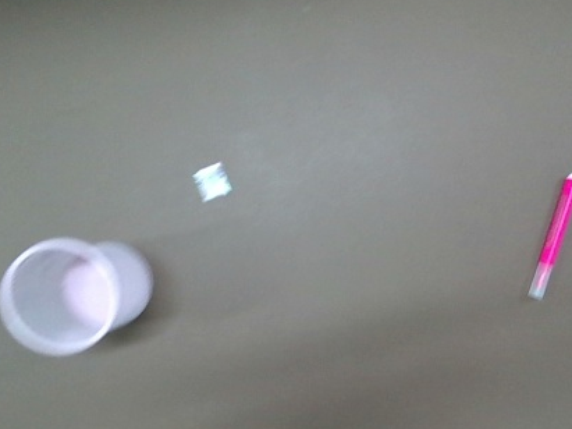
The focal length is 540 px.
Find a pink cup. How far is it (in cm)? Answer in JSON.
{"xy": [53, 297], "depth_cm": 49.5}
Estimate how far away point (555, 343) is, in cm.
56.6
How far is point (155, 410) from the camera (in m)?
0.541
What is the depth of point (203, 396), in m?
0.543
